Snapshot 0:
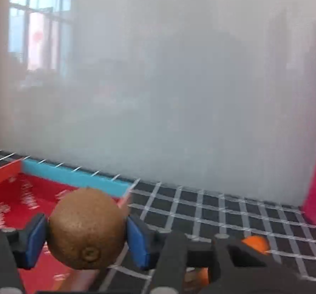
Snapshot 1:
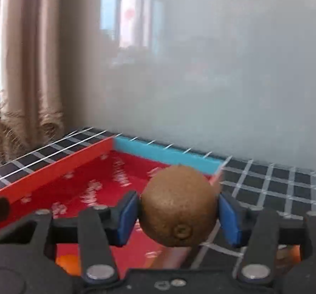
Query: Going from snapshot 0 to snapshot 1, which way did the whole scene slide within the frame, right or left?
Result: right
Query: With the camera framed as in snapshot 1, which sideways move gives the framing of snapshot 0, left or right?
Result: right
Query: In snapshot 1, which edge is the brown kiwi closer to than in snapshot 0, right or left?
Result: right
